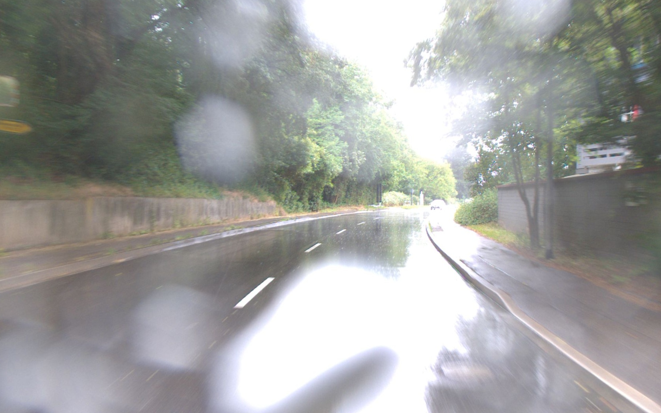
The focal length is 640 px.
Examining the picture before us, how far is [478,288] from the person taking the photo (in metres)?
11.3

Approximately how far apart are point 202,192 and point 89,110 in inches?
445

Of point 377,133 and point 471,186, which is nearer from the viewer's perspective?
point 471,186

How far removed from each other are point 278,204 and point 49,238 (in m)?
26.0

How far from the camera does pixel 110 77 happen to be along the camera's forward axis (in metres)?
21.8

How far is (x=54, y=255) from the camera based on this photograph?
1361 centimetres

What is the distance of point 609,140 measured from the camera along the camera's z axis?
1034cm

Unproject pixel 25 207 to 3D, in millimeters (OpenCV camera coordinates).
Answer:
(-6698, 23, 14243)

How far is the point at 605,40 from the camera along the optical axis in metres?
11.1

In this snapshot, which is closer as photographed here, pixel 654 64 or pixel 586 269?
pixel 654 64

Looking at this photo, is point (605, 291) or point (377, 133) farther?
point (377, 133)

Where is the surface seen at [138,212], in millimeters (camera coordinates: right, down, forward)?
(-6139, 177, 20612)

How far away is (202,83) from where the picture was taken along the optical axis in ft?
118

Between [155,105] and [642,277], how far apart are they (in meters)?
13.4

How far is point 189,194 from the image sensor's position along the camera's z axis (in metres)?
25.7

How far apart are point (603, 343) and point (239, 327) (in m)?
4.03

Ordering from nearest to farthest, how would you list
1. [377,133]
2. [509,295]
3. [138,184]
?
[509,295], [138,184], [377,133]

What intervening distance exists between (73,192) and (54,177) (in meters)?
0.79

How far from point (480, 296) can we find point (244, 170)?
1000 inches

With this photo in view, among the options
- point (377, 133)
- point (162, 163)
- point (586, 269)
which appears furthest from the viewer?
point (377, 133)

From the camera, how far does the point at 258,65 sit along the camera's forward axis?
24.2m

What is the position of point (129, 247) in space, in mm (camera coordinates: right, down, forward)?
(-4791, 919, 15341)

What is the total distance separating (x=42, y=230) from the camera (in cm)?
1493
